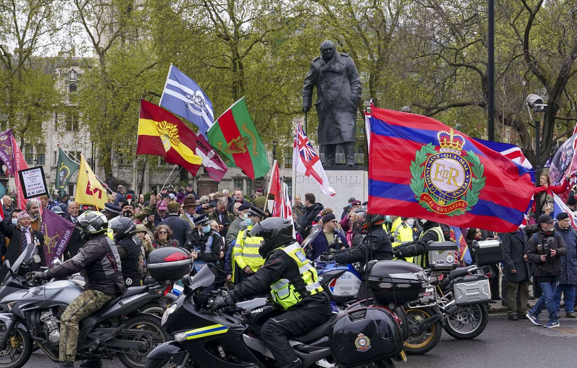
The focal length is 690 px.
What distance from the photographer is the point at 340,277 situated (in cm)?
850

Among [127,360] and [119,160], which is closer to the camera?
[127,360]

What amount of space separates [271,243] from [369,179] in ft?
5.93

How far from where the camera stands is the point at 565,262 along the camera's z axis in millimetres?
10693

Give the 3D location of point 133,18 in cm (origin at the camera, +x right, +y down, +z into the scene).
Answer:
(-843, -899, 3759)

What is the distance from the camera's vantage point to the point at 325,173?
41.5 ft

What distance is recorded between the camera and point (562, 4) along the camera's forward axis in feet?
73.6

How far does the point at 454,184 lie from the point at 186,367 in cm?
356

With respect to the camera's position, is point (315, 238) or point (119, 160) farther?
point (119, 160)

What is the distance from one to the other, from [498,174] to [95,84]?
3091 centimetres

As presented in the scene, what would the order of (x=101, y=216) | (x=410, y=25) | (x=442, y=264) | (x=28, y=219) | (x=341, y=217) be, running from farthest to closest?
(x=410, y=25) → (x=341, y=217) → (x=28, y=219) → (x=442, y=264) → (x=101, y=216)

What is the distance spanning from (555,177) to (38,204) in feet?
34.2

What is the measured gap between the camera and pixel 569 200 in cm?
1469

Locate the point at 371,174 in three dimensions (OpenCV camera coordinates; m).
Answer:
(0.88, -0.10, 7.38)

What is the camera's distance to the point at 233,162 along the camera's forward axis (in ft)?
41.0

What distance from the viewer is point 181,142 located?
1198 centimetres

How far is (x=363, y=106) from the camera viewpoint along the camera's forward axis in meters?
28.1

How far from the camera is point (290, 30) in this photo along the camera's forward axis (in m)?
30.3

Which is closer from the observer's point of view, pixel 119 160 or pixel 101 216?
pixel 101 216

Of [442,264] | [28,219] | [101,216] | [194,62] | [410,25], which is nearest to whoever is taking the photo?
[101,216]

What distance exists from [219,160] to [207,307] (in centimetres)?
671

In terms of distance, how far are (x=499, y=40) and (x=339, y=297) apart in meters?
20.0

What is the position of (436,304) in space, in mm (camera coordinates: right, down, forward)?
(1799, 1457, 8400)
